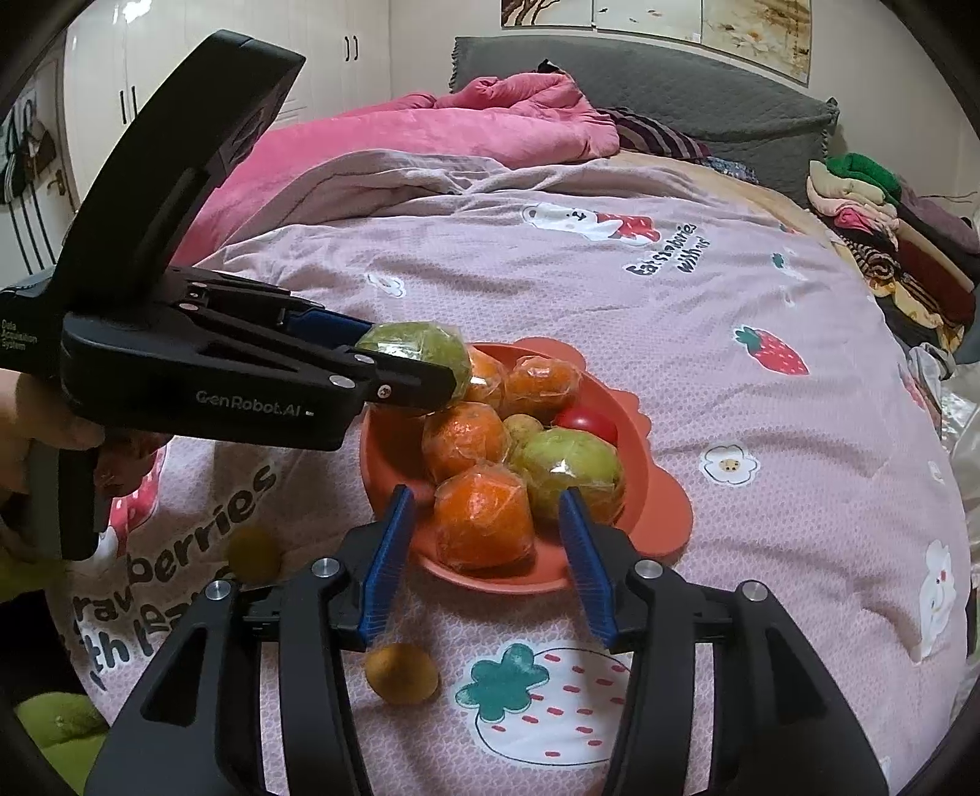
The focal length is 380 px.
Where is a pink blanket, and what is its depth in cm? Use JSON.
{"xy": [522, 120], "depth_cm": 61.3}
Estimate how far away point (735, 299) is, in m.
0.293
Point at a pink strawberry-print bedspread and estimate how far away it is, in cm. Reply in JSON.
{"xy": [760, 360], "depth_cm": 23.0}
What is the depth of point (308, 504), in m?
0.164
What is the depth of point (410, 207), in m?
0.419
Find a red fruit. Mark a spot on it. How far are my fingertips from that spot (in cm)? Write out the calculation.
Where the fingertips would meet: at (489, 506), depth ≈ 12.9 cm
Red fruit: at (580, 418), depth ≈ 18.3 cm
Forward = object depth - fingertip depth = 18.3 - 12.9 = 5.4 cm
Right of the fingertips ≈ 4.6 cm
Down from the fingertips ≈ -2.9 cm
Distance = √(forward² + right² + down²) = √(5.4² + 4.6² + (-2.9)²) = 7.7 cm
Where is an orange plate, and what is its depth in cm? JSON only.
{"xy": [658, 518], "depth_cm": 13.6}
